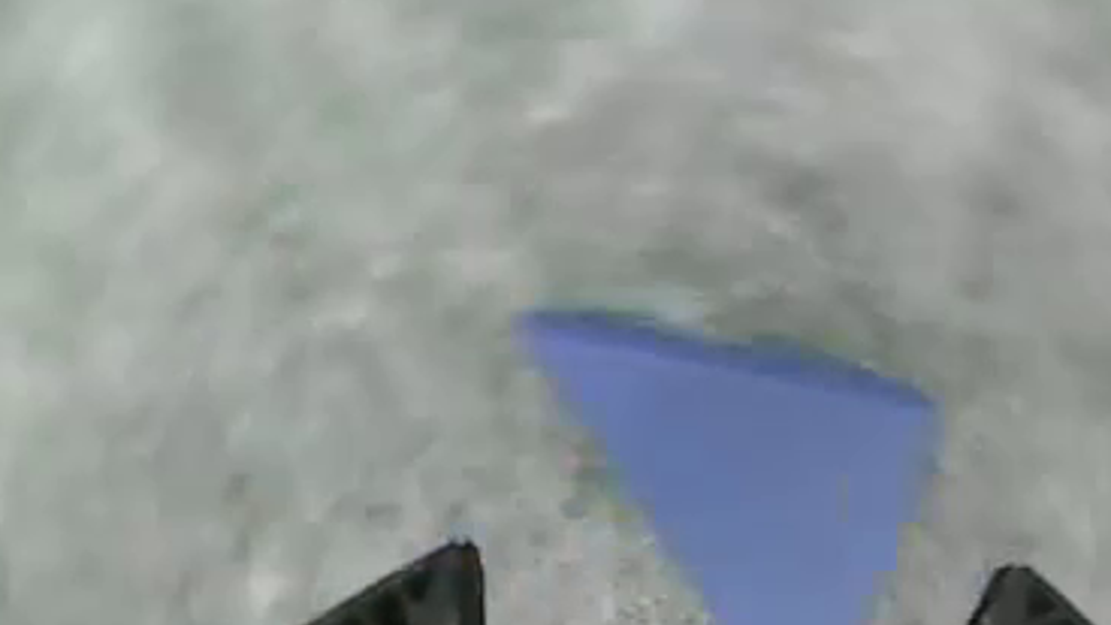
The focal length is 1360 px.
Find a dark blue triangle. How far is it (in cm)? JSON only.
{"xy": [771, 460], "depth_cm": 16.2}
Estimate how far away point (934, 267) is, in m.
0.154
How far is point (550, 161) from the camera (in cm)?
14.8
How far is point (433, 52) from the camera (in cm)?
14.3
